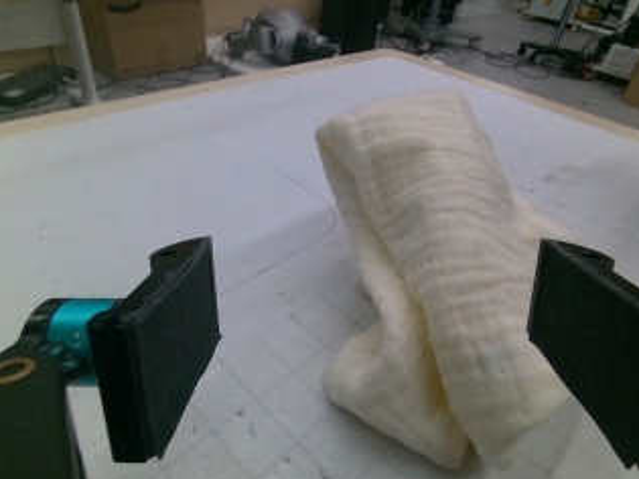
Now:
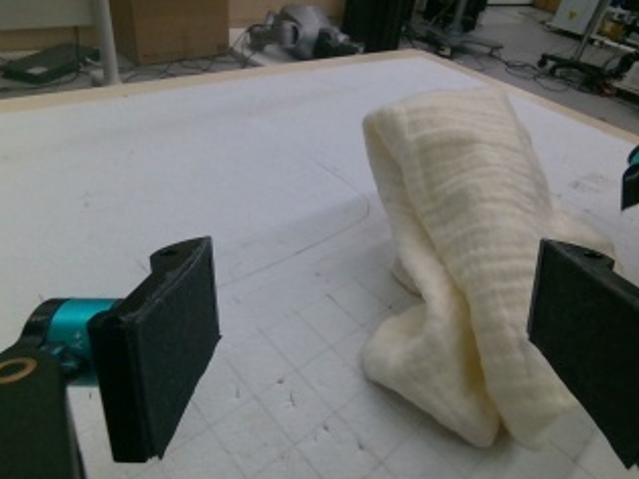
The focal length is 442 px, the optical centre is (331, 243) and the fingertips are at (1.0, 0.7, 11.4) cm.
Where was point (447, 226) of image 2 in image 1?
[403, 238]
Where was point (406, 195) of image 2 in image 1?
[363, 208]
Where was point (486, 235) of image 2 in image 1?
[441, 248]
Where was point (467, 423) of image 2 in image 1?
[432, 445]
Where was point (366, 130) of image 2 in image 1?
[319, 143]
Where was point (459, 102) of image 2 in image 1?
[412, 108]
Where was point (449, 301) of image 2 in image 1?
[407, 318]
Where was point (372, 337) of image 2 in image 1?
[335, 358]
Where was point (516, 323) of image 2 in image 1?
[474, 339]
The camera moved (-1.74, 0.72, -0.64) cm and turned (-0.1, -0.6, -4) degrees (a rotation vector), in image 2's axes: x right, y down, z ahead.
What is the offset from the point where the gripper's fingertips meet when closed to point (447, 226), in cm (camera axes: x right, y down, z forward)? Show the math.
Same point in image 1: (403, 238)
Lens distortion: small
Without the rotation = (403, 238) rotated by (0.1, 0.6, 4) degrees = (408, 242)
Disparity in x = 408 - 447 = -39 px
Pixels from centre = 408 - 331 = 77 px
Depth = (focal length · move right - pixels from centre · move ahead) / disparity = (442 · (-1.74) - 77 · (-0.64)) / (-39) = (-769.08 - (-49.28)) / (-39) = -719.8 / (-39) = 18.5 cm
Right of the camera = (x - centre x) · depth / focal length = (447 - 331) · 18.5 / 442 = 4.9 cm
Down from the camera = (y - centre y) · depth / focal length = (226 - 243) · 18.5 / 442 = -0.7 cm
From the fingertips = (right, down, depth) - fingertips = (4.9, -0.7, 18.5) - (1.0, 0.7, 11.4) = (3.9, -1.4, 7.1) cm
Is that point where the fingertips would close? no
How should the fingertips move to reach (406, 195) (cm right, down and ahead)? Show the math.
Same point in image 1: (363, 208)
Lens distortion: small
Without the rotation = (363, 208) rotated by (0.1, 0.6, 4) degrees = (370, 210)
Disparity in x = 370 - 406 = -36 px
Pixels from centre = 370 - 331 = 39 px
Depth = (focal length · move right - pixels from centre · move ahead) / disparity = (442 · (-1.74) - 39 · (-0.64)) / (-36) = (-769.08 - (-24.96)) / (-36) = -744.12 / (-36) = 20.7 cm
Right of the camera = (x - centre x) · depth / focal length = (406 - 331) · 20.7 / 442 = 3.5 cm
Down from the camera = (y - centre y) · depth / focal length = (195 - 243) · 20.7 / 442 = -2.2 cm
From the fingertips = (right, down, depth) - fingertips = (3.5, -2.2, 20.7) - (1.0, 0.7, 11.4) = (2.5, -2.9, 9.3) cm
Is that point where the fingertips would close? no
